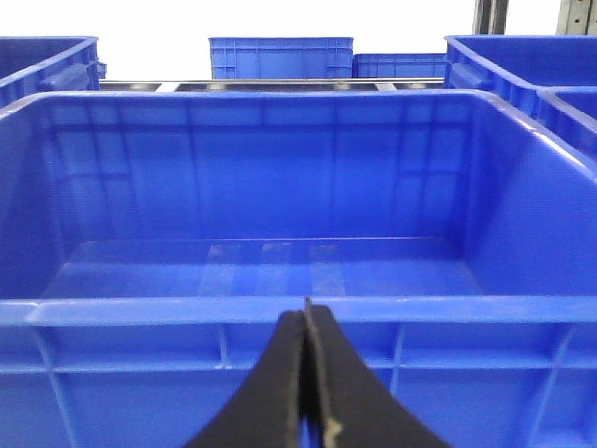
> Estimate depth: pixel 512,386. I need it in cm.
21.0 cm
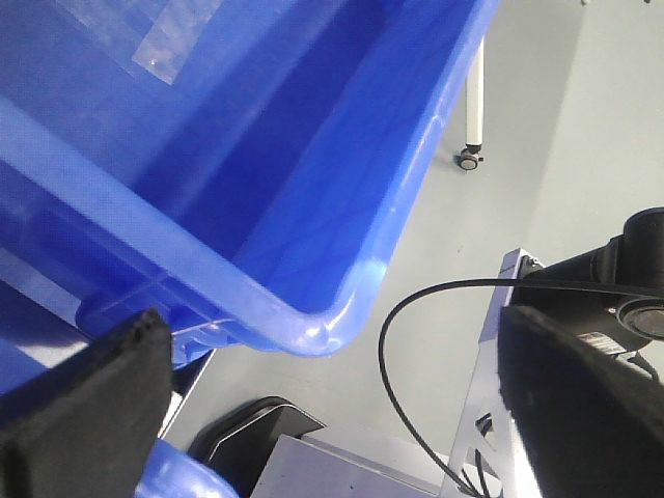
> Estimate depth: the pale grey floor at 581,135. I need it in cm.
209.7 cm
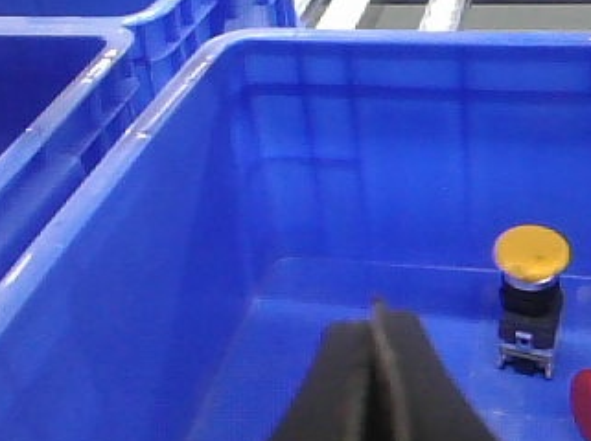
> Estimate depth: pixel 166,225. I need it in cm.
44.8 cm
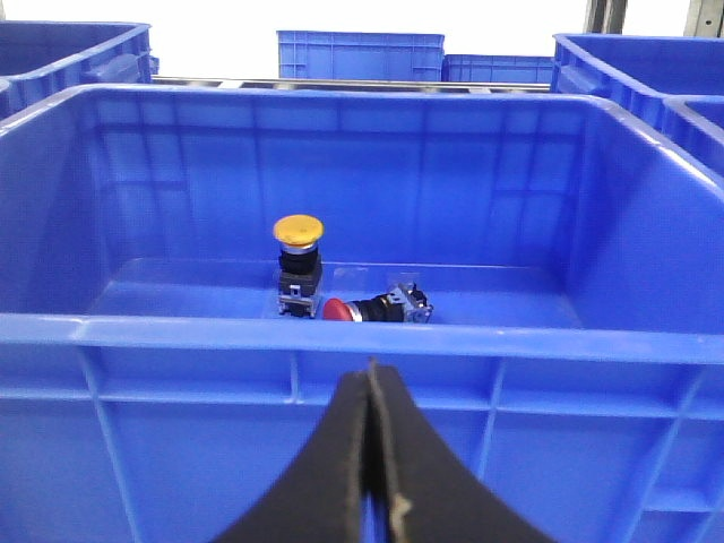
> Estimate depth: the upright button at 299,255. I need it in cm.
42.8 cm
